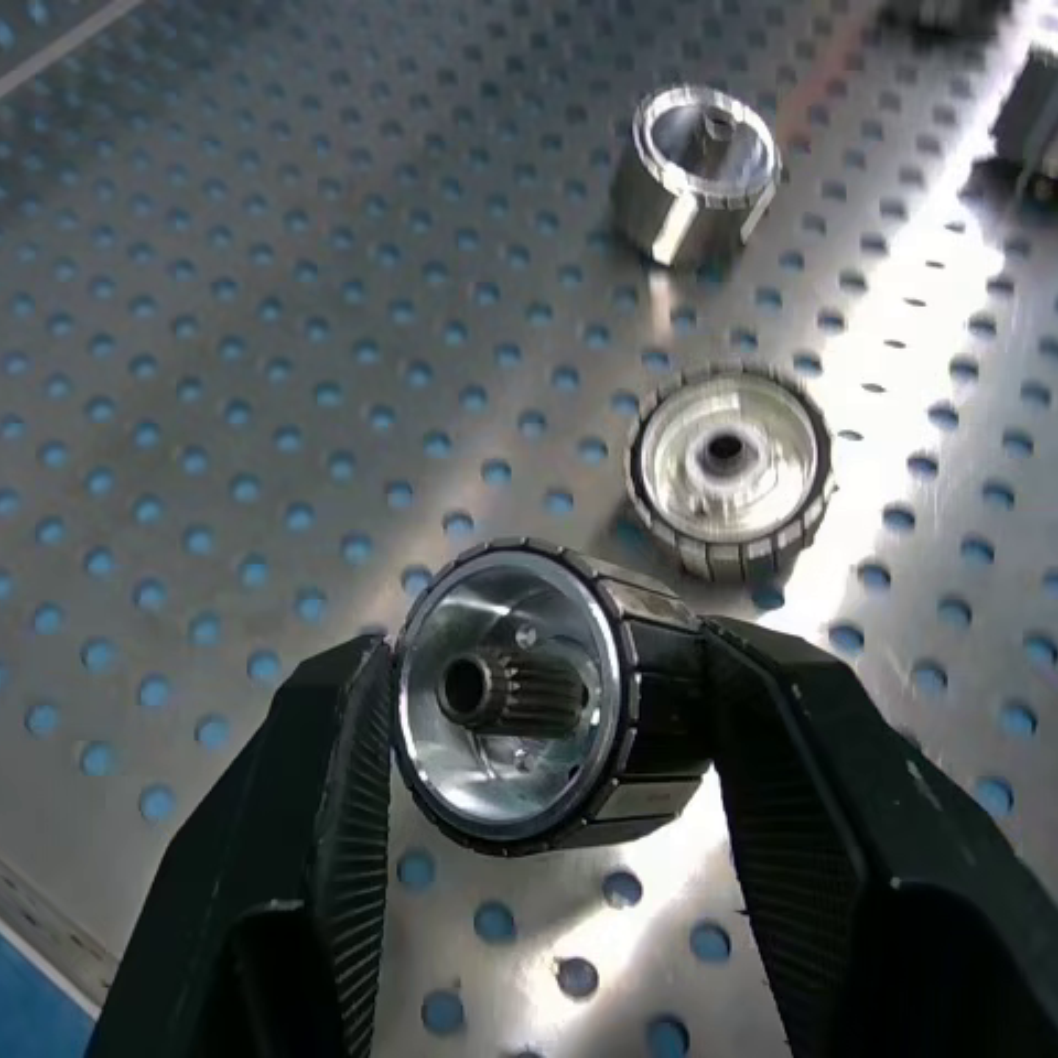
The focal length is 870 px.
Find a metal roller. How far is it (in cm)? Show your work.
Pixel: (702, 166)
Edges: (670, 265), (723, 94)
Apparent size = sqrt((723 - 670)^2 + (265 - 94)^2) = 179 px
True size: about 4.4 cm
Depth = focal length * true size / apparent size = 870 * 4.4 / 179 = 21.4 cm
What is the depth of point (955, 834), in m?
0.065
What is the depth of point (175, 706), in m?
0.170
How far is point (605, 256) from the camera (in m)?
0.233
